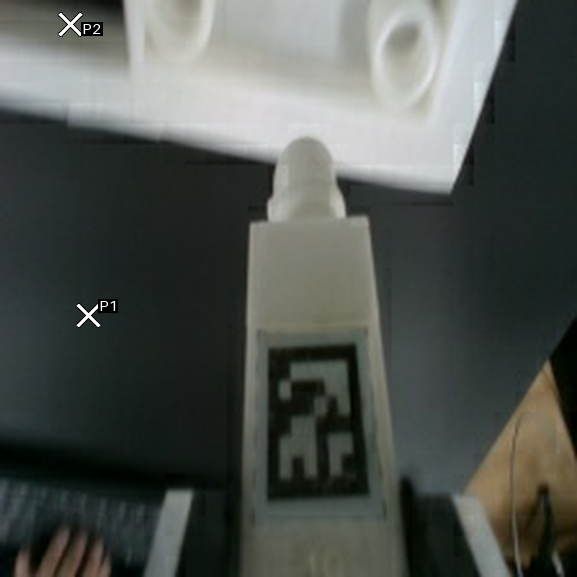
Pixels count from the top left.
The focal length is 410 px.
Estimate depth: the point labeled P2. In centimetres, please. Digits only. 21.5
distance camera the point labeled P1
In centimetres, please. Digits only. 33.5
